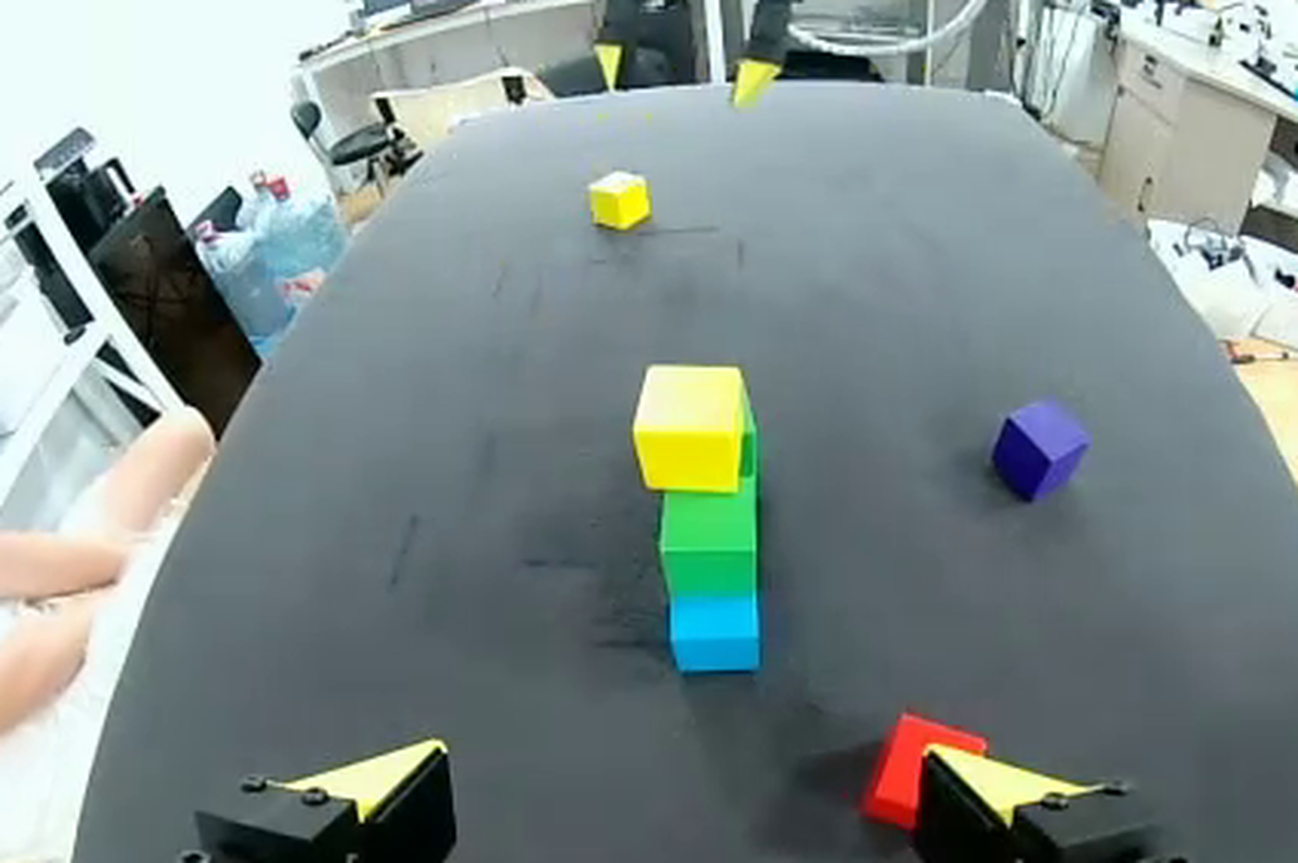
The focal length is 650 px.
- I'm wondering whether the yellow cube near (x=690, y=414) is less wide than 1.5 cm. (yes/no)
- no
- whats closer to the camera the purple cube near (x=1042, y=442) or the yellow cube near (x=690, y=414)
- That's the yellow cube.
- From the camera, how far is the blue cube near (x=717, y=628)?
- I'd estimate 21.7 cm.
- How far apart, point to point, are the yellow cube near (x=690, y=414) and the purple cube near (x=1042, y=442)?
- It comes to 16.3 cm.
